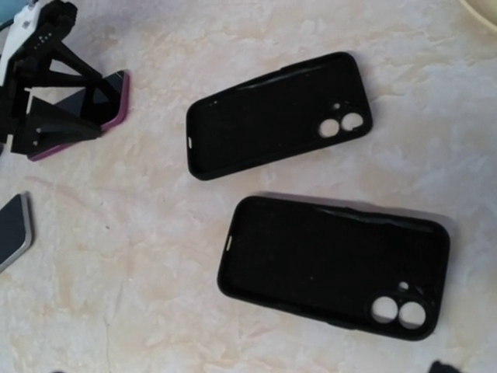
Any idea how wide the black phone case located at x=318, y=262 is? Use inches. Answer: 3.0 inches
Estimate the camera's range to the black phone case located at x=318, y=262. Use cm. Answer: 26.2 centimeters
